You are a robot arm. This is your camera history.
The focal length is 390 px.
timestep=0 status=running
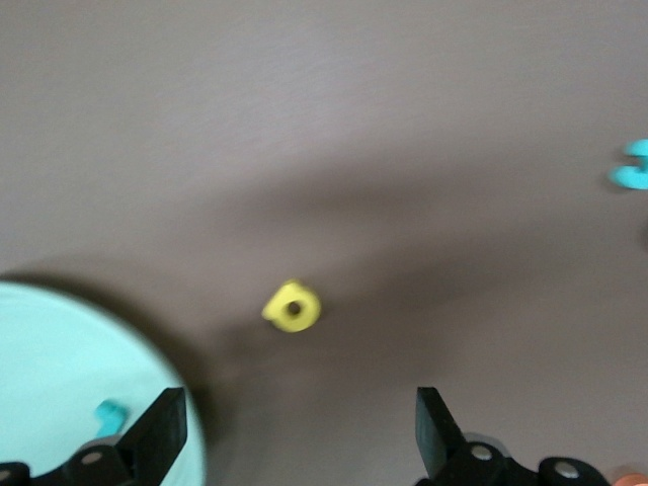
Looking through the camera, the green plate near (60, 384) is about 0.220m away.
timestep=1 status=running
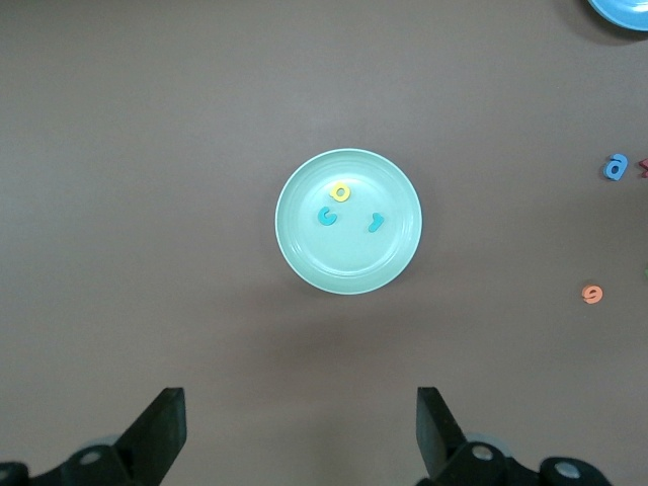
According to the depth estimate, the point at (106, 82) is 0.530m from the camera.
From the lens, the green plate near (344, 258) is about 0.554m away.
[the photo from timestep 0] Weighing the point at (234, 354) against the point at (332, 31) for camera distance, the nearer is the point at (332, 31).
